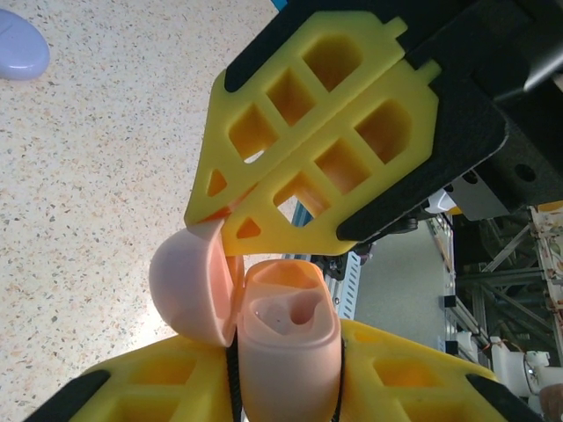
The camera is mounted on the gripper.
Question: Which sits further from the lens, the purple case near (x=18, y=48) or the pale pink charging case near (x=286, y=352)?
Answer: purple case

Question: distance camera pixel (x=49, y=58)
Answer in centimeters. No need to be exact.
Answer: 27

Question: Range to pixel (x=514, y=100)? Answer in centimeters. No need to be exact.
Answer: 7

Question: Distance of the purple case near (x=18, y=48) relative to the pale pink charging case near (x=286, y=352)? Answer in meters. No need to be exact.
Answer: 0.30

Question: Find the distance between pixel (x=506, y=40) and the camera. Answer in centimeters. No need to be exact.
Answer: 6

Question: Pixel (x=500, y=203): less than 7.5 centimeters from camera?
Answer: No.

